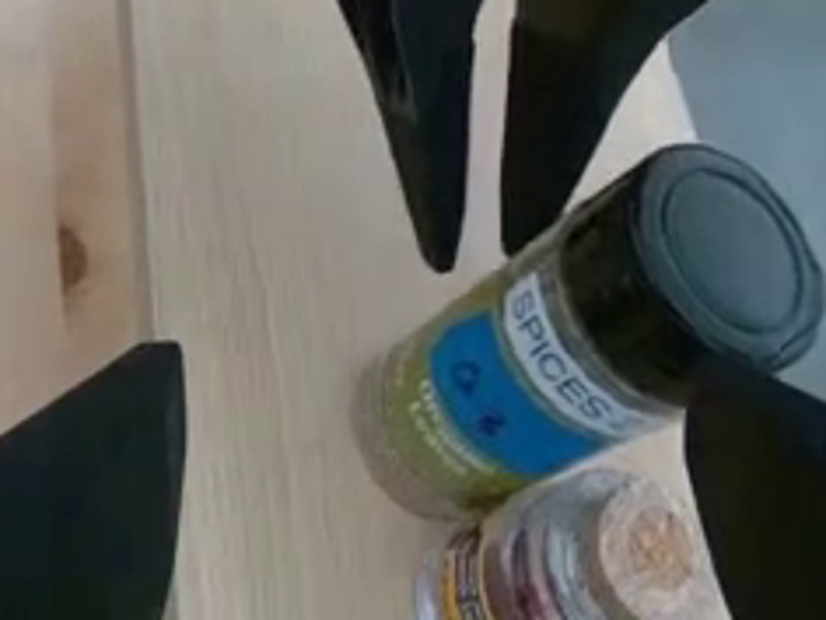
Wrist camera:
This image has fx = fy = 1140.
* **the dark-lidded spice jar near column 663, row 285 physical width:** 41 millimetres
